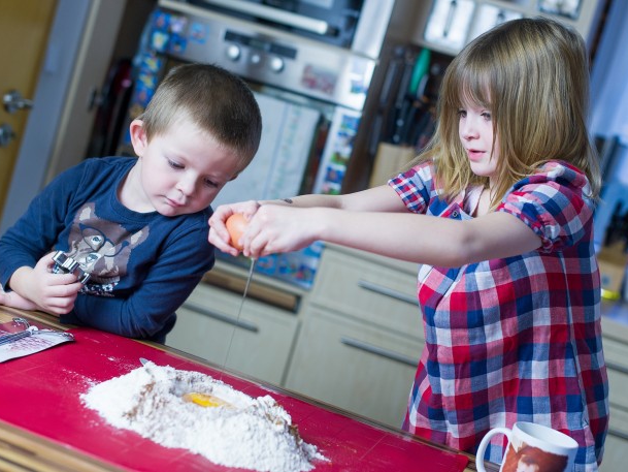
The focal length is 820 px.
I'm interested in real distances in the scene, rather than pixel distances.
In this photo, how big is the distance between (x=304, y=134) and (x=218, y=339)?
0.73 meters

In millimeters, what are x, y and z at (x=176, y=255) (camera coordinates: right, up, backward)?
(-220, -31, -1309)

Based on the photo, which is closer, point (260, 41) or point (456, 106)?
point (456, 106)

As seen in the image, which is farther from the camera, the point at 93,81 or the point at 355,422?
the point at 93,81

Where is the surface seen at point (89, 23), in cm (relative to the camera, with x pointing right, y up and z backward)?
(-74, 70, -266)

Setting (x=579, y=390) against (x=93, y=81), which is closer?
(x=579, y=390)

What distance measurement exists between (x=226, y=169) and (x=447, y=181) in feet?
1.20

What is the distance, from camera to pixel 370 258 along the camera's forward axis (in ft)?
8.29

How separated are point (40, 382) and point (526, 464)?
56 cm

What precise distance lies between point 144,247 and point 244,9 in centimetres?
153

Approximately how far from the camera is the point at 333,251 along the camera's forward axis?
2.58 m

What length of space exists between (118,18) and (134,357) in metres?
1.99

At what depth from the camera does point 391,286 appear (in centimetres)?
253

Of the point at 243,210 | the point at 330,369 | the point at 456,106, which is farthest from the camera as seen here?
the point at 330,369

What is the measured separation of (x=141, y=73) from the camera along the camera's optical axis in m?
2.72

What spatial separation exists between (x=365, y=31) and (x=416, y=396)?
153 centimetres

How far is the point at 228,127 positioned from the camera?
1278mm

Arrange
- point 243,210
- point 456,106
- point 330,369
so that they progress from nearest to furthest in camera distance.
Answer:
point 243,210 → point 456,106 → point 330,369

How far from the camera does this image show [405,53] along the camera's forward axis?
116 inches

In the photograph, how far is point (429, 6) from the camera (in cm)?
288

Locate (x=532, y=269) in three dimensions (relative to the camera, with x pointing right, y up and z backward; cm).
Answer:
(32, -5, -121)

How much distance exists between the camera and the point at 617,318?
8.20ft

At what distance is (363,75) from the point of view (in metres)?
2.57
